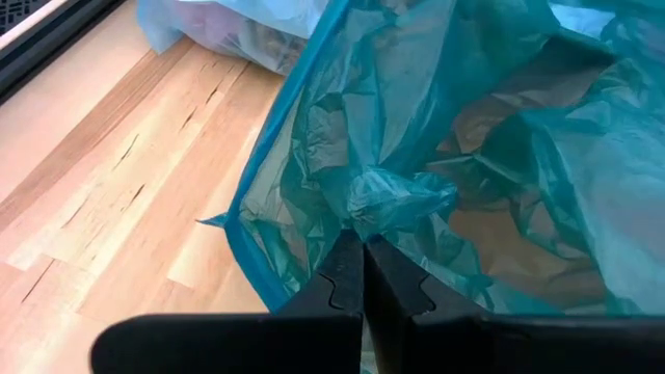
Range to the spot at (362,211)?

~4.2 inches.

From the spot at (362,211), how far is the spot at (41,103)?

~13.1 inches.

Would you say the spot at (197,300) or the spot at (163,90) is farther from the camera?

The spot at (163,90).

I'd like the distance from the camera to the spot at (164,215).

~11.8 inches.

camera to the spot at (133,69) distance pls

~13.3 inches.

